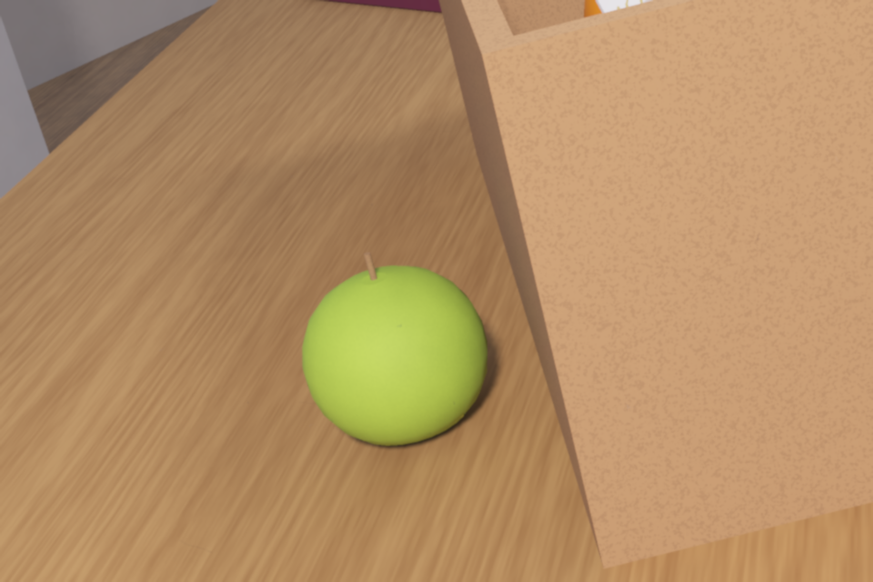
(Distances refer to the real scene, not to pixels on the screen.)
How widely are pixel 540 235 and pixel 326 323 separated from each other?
0.478 ft

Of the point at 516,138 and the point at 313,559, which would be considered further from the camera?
the point at 313,559

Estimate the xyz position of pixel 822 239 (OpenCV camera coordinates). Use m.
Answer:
(0.111, -0.015, 0.493)

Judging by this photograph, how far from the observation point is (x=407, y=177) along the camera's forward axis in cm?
89.2

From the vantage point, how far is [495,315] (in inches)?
28.19

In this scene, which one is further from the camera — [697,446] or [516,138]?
[697,446]

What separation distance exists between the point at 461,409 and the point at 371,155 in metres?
0.346

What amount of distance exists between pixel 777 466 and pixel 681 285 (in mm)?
69

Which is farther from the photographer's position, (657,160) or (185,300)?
(185,300)

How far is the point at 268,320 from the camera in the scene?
2.517 ft

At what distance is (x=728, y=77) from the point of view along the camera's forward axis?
1.545 ft

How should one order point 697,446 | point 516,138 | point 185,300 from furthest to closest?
point 185,300 > point 697,446 > point 516,138

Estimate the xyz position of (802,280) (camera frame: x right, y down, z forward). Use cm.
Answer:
(10.7, -0.3, 49.7)

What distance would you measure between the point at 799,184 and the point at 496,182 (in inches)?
6.81

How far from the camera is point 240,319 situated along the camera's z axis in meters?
0.776

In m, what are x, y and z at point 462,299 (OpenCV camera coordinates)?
(0.009, 0.003, 0.619)

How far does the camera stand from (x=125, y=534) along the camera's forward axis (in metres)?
0.623

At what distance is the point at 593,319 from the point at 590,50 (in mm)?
81

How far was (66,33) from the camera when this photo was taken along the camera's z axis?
4.195 metres

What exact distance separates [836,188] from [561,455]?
0.159 m

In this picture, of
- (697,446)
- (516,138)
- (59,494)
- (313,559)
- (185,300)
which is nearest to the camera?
(516,138)

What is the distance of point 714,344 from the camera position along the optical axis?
1.651ft

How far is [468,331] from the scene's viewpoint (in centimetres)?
61.1
